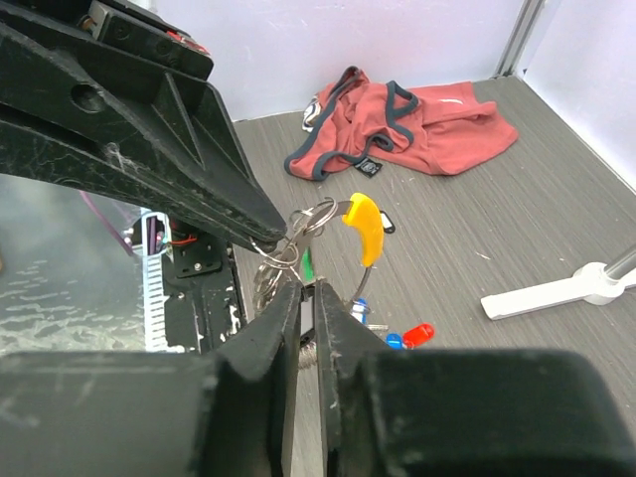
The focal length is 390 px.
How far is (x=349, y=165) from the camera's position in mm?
710

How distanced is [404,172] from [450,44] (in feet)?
1.180

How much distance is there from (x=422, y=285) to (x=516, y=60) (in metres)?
0.660

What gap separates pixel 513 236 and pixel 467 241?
0.258 ft

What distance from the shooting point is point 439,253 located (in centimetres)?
60.6

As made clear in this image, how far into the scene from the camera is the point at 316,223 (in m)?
0.161

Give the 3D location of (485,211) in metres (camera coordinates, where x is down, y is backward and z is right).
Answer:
(-0.054, -0.655, 0.291)

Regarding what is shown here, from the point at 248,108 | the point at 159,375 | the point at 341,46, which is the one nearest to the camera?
the point at 159,375

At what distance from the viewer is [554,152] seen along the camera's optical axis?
0.739m

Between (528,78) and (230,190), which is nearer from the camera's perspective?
(230,190)

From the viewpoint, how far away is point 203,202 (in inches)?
5.67

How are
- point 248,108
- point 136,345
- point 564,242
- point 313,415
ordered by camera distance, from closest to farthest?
point 313,415, point 136,345, point 564,242, point 248,108

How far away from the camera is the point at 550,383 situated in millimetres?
33

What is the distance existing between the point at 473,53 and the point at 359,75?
12.01 inches

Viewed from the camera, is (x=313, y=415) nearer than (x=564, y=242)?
Yes

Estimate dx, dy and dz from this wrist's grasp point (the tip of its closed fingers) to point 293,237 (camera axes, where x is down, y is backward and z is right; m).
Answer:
(-0.020, -0.011, -0.006)

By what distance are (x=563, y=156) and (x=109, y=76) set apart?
32.04 inches

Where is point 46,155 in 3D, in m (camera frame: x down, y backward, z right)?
(-0.029, -0.126, -0.087)

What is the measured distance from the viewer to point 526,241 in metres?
0.618

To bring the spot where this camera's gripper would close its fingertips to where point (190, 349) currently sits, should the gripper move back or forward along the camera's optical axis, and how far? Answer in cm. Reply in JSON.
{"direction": "forward", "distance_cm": 36.7}

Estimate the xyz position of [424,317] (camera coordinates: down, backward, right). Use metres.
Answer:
(0.104, -0.546, 0.157)

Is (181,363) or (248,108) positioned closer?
(181,363)

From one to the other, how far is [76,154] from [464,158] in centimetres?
69.6

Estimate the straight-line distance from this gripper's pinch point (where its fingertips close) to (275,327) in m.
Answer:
0.054

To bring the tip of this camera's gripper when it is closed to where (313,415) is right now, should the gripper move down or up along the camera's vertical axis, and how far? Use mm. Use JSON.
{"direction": "down", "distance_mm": 192}

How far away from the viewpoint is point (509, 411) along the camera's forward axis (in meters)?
0.031

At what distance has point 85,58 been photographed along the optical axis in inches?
5.16
